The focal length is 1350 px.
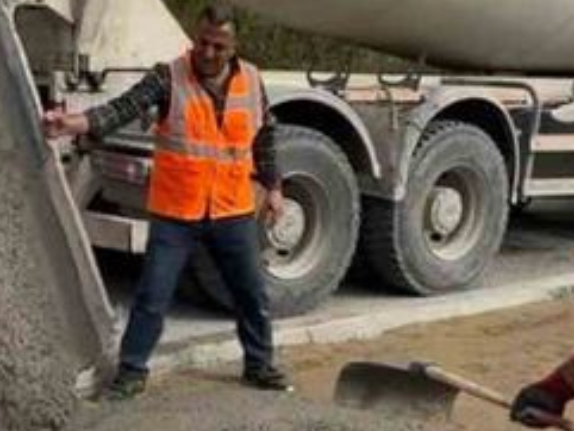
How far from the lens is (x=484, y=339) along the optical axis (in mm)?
7131

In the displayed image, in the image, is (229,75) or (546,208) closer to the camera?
(229,75)

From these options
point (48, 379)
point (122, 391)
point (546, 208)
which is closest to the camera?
point (48, 379)

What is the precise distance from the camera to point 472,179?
27.4 feet

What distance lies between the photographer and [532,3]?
27.9ft

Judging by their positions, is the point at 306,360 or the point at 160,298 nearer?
the point at 160,298

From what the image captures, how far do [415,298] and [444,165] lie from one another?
2.61 ft

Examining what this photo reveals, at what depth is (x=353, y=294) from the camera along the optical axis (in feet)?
26.5

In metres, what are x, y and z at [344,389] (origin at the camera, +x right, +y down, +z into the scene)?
(0.19, 0.57, 4.48)

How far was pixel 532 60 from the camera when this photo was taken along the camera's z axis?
9205 mm

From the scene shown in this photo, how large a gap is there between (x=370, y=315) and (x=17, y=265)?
9.17 ft

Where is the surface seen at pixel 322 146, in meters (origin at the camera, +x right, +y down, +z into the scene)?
(0.18, -0.36, 7.27)

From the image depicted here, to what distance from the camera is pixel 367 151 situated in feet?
24.9

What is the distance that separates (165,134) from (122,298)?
89.8 inches

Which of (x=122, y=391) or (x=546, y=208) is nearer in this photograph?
(x=122, y=391)

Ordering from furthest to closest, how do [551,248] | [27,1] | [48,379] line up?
[551,248]
[27,1]
[48,379]

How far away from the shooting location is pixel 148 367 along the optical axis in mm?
5817

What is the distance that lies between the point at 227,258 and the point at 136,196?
1.25 m

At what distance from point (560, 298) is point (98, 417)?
4065 mm

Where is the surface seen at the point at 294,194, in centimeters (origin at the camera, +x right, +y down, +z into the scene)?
(3, -11, 728)

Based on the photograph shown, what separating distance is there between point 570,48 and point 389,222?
223 cm

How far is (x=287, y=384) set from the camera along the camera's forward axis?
5691mm

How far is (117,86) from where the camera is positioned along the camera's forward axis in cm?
676
